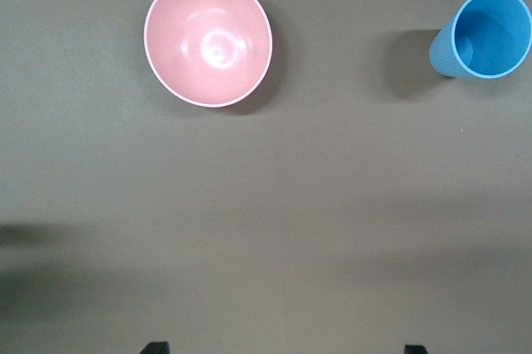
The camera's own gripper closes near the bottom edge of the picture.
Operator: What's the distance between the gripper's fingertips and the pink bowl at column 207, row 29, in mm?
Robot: 415 mm, roughly.
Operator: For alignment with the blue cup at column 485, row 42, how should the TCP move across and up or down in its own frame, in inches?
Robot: You'd move 8 in to the right and 9 in up.
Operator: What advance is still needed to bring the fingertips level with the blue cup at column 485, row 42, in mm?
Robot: 328 mm along the approach axis.
